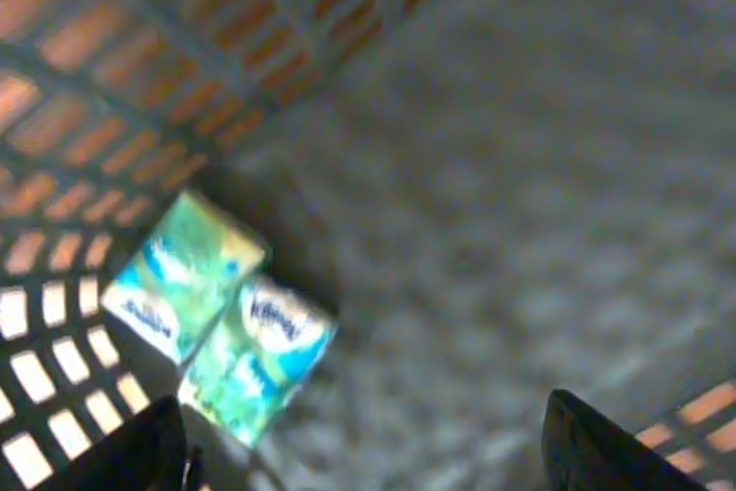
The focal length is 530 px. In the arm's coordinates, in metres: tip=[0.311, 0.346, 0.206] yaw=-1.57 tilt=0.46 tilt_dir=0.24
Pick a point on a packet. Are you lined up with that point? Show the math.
Packet: at (167, 293)
Where the gripper would land: (407, 298)
Error right in the image ≈ -0.116 m
Error up in the image ≈ 0.003 m
Image right, in the arm's axes = (cos(yaw), sin(yaw)) = (cos(-1.57), sin(-1.57)) = (0.001, -1.000)
Image up, in the arm's axes = (-sin(yaw), cos(yaw)) = (1.000, 0.001)
Move = error right * image right + error up * image up = -0.116 * (0.001, -1.000) + 0.003 * (1.000, 0.001) = (0.003, 0.116) m
New position = tip + move = (0.311, 0.346) + (0.003, 0.116) = (0.314, 0.462) m
Distance to move = sqrt(0.003^2 + 0.116^2) = 0.116 m
Lined up (within 0.02 m)? 0.116 >= 0.02, so no
